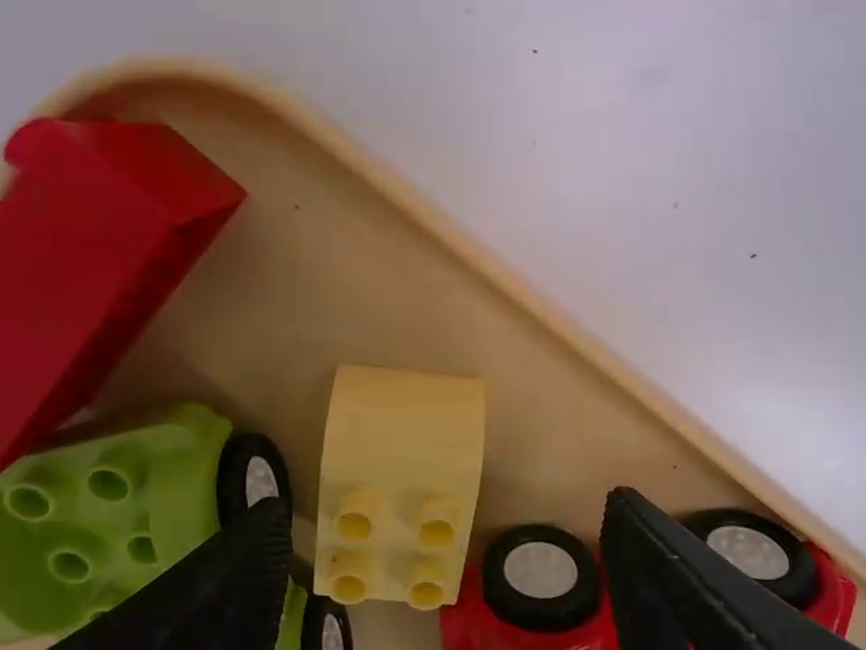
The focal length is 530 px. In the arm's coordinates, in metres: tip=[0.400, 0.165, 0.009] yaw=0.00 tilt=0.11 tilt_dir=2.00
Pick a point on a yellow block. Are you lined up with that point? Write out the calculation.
Yellow block: pixel (403, 455)
Where the gripper would land: (450, 477)
Offset right in the image ≈ -0.009 m
Offset up in the image ≈ 0.006 m
Image right, in the arm's axes = (cos(yaw), sin(yaw)) = (cos(0.00), sin(0.00)) = (1.000, 0.000)
Image up, in the arm's axes = (-sin(yaw), cos(yaw)) = (0.000, 1.000)
Move = offset right · image right + offset up · image up = -0.009 · (1.000, 0.000) + 0.006 · (0.000, 1.000) = (-0.009, 0.006) m
Target = tip + move = (0.400, 0.165) + (-0.009, 0.006) = (0.391, 0.171) m
Length of the move = √((-0.009)² + 0.006²) = 0.011 m
Lined up (within 0.02 m)? 0.011 < 0.02, so yes
